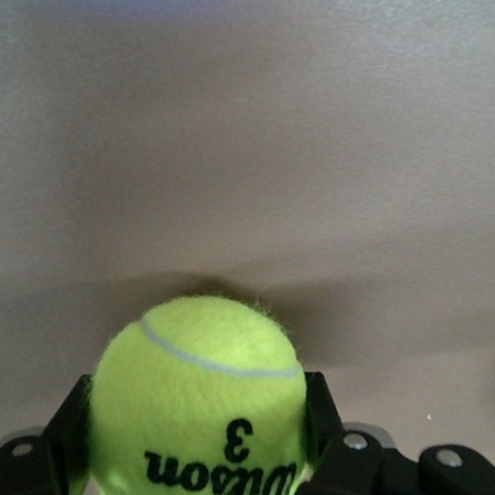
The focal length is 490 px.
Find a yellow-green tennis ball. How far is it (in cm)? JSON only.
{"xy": [198, 388], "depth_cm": 11.6}
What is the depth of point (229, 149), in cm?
14.4
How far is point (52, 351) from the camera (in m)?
0.174
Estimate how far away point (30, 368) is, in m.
0.177
